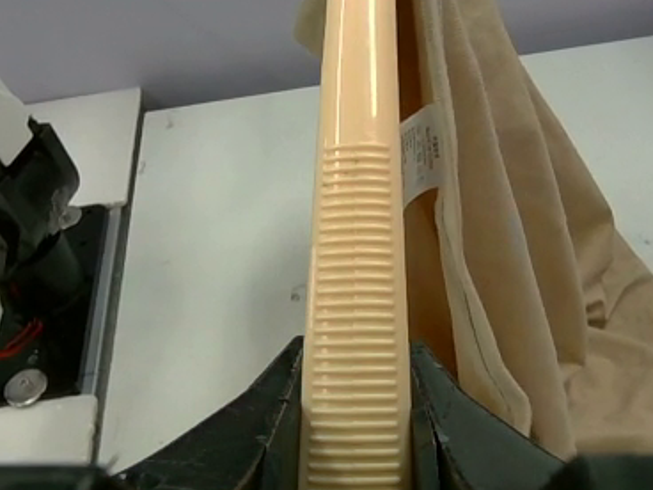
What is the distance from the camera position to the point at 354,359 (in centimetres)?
10.5

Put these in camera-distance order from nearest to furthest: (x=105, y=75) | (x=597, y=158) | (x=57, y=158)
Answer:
(x=57, y=158) → (x=597, y=158) → (x=105, y=75)

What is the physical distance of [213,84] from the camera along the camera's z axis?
0.760 meters

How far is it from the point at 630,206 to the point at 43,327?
0.471m

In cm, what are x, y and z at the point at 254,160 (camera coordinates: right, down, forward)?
(-6.7, -7.9, 66.1)

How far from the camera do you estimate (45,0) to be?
2.227 ft

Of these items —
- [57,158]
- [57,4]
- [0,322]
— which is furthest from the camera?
[57,4]

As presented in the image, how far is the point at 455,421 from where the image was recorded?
95 mm

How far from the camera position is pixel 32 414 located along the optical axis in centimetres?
48.3

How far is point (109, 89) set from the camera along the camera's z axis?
0.754 m

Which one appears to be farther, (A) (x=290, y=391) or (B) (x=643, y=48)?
(B) (x=643, y=48)

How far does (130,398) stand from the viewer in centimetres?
48.7

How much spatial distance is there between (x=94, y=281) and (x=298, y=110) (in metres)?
0.271

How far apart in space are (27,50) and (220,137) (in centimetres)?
21.6

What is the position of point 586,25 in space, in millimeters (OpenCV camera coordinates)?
(287, -242, 759)

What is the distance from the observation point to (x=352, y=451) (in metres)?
0.100

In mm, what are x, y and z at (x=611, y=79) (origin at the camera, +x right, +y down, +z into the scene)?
(286, -166, 690)

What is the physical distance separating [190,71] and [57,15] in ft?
0.451

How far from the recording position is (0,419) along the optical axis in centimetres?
48.2

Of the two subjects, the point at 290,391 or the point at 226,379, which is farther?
the point at 226,379

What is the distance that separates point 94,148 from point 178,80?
0.397 ft

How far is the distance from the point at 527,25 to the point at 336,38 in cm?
69.3

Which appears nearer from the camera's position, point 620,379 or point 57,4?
point 620,379
